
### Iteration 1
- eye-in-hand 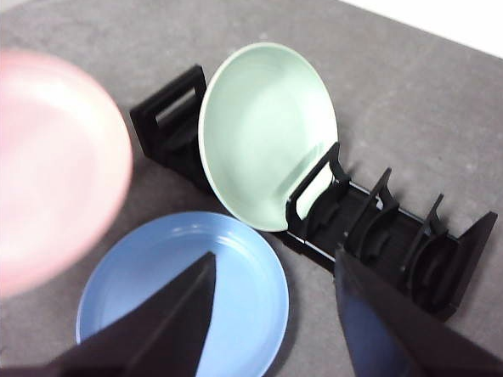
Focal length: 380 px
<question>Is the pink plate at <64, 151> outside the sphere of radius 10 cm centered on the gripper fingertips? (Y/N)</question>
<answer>Y.</answer>
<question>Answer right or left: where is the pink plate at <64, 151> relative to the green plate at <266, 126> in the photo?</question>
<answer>left</answer>
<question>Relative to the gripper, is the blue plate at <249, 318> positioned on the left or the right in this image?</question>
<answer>left</answer>
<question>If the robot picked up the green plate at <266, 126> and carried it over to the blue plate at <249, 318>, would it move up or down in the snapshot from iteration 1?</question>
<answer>down</answer>
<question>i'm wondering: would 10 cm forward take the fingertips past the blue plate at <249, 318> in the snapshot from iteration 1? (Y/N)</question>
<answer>N.</answer>

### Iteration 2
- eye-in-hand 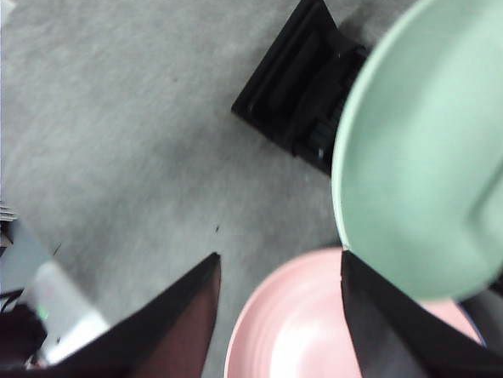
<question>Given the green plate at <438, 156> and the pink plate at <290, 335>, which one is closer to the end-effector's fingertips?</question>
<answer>green plate</answer>
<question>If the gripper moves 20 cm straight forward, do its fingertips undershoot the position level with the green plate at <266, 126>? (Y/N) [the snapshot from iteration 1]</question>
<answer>Y.</answer>
